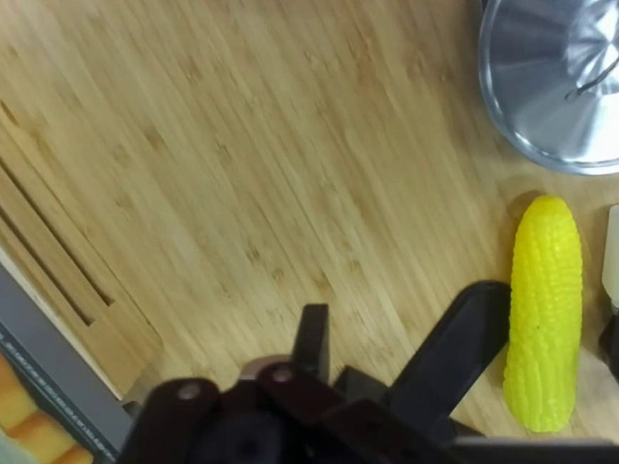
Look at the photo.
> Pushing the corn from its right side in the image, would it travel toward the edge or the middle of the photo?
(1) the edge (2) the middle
2
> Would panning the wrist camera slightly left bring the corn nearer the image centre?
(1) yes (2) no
2
